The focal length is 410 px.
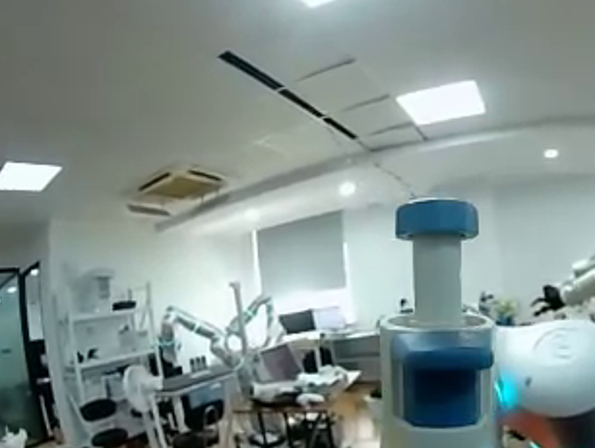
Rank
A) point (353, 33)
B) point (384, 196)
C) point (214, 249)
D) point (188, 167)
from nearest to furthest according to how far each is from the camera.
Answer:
point (353, 33) → point (188, 167) → point (384, 196) → point (214, 249)

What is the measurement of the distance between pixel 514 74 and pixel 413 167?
188.0 cm

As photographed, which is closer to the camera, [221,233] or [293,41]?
[293,41]

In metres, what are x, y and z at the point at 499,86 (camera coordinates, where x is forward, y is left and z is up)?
(2.668, -1.364, 1.086)

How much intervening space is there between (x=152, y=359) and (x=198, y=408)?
291.0 centimetres

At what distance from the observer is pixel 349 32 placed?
2.126 m

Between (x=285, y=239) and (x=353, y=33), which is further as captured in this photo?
(x=285, y=239)

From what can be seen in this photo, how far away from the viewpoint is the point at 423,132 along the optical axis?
3.601 metres

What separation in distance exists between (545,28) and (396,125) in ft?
5.404

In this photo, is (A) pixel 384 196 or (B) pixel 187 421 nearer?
(B) pixel 187 421

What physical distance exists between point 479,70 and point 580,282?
5.651 feet

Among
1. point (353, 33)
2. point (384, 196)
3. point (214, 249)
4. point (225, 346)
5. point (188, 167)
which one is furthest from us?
point (214, 249)

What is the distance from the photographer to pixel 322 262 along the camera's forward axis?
6022mm

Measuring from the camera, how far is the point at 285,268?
6372 millimetres

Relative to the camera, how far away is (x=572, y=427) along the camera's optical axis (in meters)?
0.236

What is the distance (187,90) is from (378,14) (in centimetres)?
125.2

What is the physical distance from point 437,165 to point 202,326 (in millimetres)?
2921

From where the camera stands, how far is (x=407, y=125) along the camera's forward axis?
11.233ft

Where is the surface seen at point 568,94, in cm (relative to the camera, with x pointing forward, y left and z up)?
(264.0, -198.2, 116.2)

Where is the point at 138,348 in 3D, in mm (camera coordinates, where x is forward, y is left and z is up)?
(4570, 1991, -1314)

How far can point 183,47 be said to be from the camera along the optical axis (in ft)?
6.872

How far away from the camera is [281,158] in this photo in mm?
4018

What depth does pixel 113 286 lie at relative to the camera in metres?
4.695
